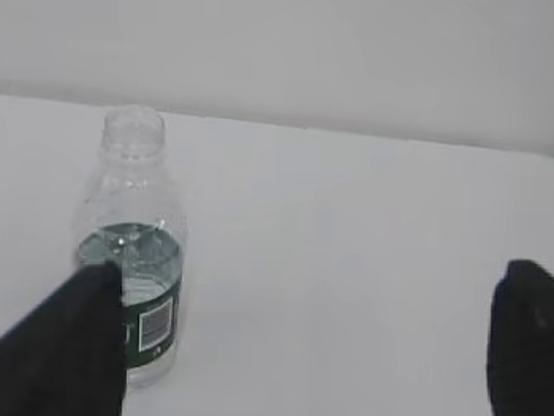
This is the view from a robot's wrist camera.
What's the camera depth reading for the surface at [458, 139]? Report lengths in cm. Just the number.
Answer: 74.4
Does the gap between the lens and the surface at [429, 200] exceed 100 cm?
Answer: no
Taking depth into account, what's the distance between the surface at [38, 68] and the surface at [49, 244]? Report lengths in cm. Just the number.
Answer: 22.2
